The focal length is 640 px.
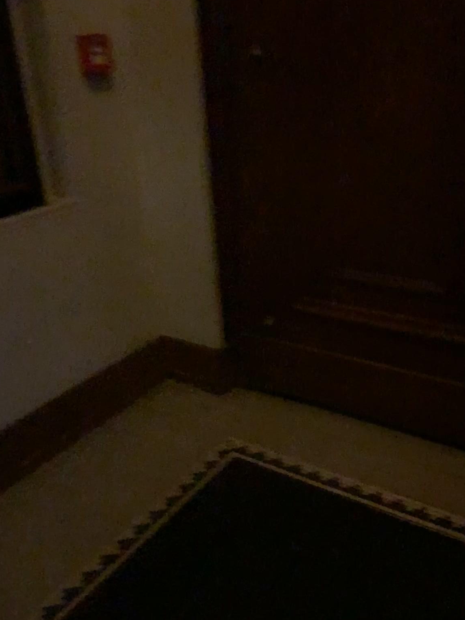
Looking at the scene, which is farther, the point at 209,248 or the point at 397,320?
the point at 209,248

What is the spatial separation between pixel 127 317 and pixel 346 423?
1073 mm

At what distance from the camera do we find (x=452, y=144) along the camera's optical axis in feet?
6.87

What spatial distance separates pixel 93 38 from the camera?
8.04 ft

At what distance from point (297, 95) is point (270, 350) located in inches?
42.8

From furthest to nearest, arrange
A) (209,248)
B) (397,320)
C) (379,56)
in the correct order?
(209,248)
(397,320)
(379,56)

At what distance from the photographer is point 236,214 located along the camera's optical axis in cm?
271

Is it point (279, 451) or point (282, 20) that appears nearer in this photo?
point (282, 20)

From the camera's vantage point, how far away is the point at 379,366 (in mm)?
2553

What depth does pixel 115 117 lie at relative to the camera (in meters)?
2.60

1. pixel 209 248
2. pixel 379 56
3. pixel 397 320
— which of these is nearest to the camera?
pixel 379 56

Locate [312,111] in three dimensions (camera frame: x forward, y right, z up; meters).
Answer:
(2.33, 0.29, 0.72)

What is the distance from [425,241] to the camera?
228cm

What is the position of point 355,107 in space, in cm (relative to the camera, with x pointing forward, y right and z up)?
(224, 43, 71)

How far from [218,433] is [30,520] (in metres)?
0.80

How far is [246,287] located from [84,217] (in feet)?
2.44

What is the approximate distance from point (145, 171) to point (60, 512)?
1.41 m

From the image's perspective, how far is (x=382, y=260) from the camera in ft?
7.89

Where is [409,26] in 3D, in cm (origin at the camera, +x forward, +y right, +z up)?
(203, 56, 90)

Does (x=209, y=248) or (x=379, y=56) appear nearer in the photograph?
(x=379, y=56)

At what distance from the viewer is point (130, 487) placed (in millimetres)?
2393

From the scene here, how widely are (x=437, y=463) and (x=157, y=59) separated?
6.20 feet

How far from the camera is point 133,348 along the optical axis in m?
2.99
